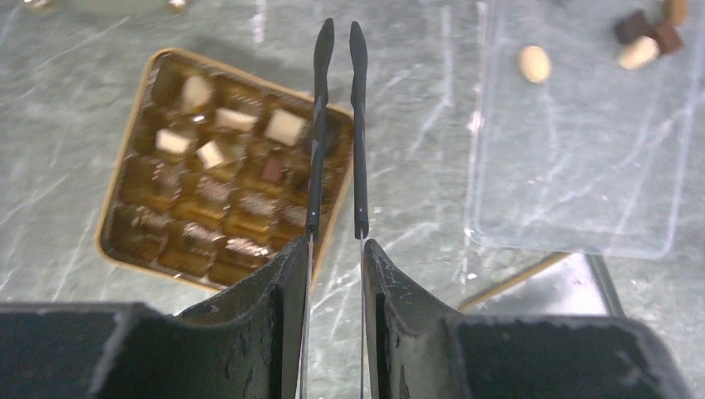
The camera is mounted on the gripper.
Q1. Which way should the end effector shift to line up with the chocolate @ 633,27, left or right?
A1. right

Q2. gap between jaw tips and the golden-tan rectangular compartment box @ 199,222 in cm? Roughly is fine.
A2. 20

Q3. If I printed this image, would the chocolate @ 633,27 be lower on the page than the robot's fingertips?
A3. no

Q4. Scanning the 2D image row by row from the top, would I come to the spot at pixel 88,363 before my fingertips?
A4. no

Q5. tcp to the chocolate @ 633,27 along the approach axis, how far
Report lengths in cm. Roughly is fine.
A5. 30

